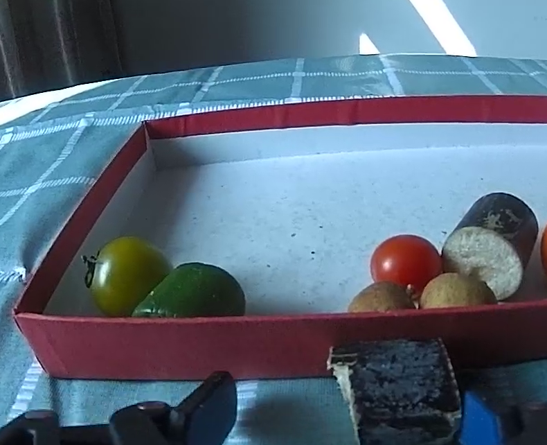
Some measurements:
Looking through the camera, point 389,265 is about 19.1 centimetres away.
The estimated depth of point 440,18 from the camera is 94.9 centimetres.
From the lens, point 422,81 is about 45.2 centimetres away.
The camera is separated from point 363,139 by 31.6 centimetres.
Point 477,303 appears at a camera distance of 15.7 centimetres.
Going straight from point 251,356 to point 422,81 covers 36.4 centimetres.
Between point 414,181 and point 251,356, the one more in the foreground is point 251,356.
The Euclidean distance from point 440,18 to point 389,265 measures 91.7 centimetres.
